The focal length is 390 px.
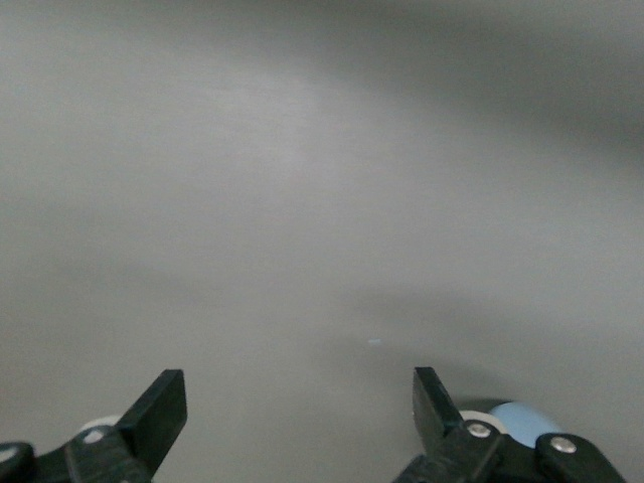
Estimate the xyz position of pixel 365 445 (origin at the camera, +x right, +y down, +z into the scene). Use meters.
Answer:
(0.049, 0.241, 0.468)

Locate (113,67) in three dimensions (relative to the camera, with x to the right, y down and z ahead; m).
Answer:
(-0.248, -0.208, 0.451)

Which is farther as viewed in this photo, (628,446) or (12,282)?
(12,282)

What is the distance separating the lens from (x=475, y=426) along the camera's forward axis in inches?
4.15

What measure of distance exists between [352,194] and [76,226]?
0.343 m

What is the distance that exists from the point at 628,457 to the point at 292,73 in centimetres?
56.7

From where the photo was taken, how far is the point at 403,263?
0.438 m

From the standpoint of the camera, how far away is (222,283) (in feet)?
1.526

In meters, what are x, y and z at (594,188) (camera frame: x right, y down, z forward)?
(0.283, -0.060, 0.407)

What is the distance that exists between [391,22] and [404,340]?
34.9cm

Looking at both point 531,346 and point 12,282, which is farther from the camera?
point 12,282

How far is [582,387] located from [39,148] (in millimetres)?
696

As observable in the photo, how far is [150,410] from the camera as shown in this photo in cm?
12.2

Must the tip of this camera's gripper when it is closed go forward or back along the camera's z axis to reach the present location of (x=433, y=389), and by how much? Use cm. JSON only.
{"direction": "back", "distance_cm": 3.5}

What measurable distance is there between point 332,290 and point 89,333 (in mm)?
319

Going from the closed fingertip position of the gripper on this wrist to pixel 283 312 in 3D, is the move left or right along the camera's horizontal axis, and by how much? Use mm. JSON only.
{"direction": "left", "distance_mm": 39}

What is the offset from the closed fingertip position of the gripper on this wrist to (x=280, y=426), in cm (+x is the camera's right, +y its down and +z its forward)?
(-4.5, 16.0, 31.3)

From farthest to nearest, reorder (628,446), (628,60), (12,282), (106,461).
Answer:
(12,282)
(628,446)
(628,60)
(106,461)

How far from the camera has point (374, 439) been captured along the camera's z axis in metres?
0.466

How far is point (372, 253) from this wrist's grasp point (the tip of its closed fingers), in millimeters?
289

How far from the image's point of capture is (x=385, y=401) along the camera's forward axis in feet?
1.505

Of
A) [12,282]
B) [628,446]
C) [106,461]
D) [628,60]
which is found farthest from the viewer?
[12,282]

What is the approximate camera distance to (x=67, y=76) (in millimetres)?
459

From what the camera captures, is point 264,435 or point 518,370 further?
point 264,435

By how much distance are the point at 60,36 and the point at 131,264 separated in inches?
10.97

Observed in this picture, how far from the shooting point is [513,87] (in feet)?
1.327

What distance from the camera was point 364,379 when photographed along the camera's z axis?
0.459 metres
